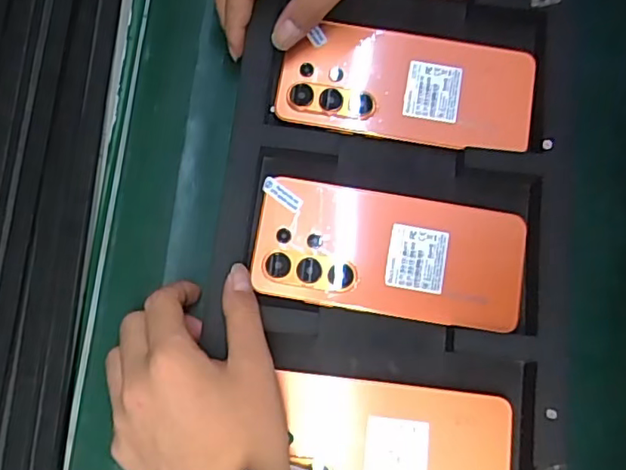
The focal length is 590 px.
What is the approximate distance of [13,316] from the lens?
300 mm

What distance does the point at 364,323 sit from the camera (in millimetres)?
370

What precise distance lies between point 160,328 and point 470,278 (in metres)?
0.191

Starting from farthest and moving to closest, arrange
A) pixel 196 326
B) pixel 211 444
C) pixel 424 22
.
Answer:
pixel 424 22
pixel 196 326
pixel 211 444

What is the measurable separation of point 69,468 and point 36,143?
0.663ft

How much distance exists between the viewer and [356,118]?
1.298 ft

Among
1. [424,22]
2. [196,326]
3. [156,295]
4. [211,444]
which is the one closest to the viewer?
[211,444]

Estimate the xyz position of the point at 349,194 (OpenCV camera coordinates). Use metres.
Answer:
(0.024, -0.026, 0.387)

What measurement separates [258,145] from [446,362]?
181 mm

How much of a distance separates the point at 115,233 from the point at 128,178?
39 millimetres

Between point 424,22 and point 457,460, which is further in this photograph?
point 424,22

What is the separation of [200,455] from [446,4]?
334 mm

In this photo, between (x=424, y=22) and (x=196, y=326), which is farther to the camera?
(x=424, y=22)

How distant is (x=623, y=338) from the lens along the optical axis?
1.274 ft

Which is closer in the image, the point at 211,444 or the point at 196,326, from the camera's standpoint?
the point at 211,444

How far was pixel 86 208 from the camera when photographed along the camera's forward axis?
14.71 inches

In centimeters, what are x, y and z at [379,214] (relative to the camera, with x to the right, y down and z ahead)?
(4.3, -1.3, 38.6)

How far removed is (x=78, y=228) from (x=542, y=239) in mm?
296

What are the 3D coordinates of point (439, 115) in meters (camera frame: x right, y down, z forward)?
(0.085, -0.080, 0.399)

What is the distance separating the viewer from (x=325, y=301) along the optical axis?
37.3 centimetres

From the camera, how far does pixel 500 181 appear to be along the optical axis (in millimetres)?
397

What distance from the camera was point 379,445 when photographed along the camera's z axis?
1.166 feet

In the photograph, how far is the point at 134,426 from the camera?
0.311 metres
